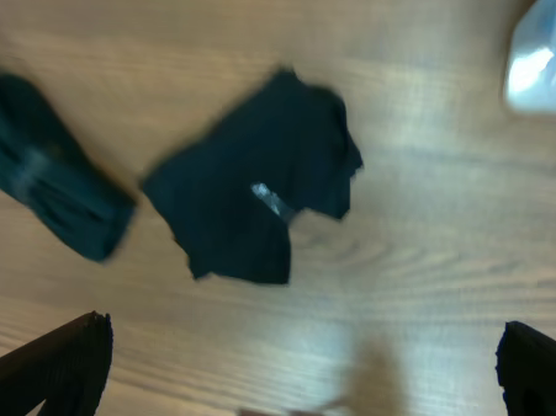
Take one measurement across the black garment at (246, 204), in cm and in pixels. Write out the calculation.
Real span ≈ 19.7 cm
Endpoints: (186, 252), (345, 128)
Span in pixels = sqrt((345 - 186)^2 + (252 - 128)^2) = 202 px
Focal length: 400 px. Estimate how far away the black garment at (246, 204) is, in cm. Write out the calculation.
Distance = focal length * real span / span in pixels = 400 * 19.7 / 202 = 39.0 cm
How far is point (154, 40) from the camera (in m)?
0.383
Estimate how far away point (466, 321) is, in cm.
37.0
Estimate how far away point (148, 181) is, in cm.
39.4
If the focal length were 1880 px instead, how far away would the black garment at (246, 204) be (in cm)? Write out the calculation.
Distance = focal length * real span / span in pixels = 1880 * 19.7 / 202 = 183.3 cm
